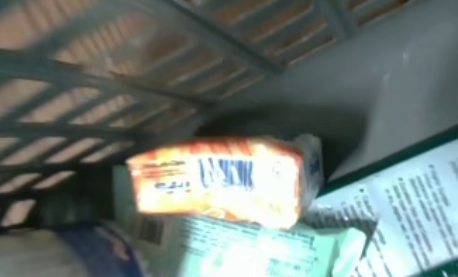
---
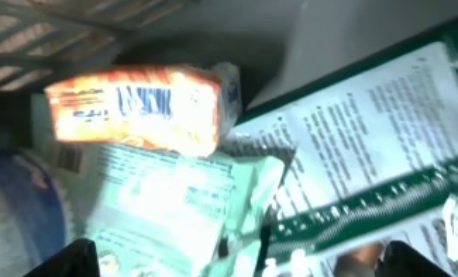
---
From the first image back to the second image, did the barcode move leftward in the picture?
yes
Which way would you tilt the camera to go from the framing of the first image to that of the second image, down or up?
down
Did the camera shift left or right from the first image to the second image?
right
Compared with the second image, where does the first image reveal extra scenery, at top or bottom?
top
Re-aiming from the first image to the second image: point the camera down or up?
down
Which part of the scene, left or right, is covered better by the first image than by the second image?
left
